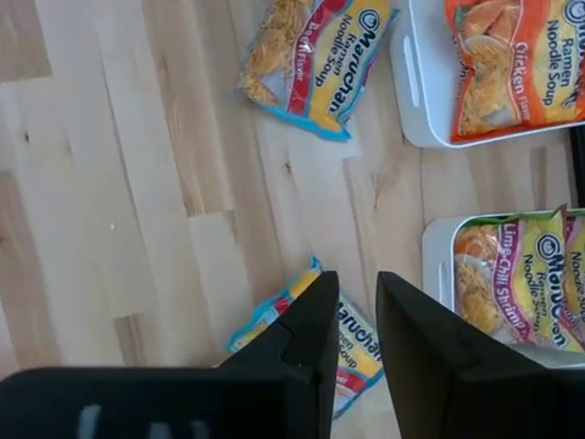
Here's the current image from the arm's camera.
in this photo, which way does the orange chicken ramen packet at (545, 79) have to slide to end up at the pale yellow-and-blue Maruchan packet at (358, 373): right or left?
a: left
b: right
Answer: a
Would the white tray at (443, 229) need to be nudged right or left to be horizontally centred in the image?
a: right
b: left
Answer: b
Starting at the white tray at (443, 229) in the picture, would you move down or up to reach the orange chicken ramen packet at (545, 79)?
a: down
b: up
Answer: b
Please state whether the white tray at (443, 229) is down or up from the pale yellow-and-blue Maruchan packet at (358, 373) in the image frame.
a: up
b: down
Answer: a
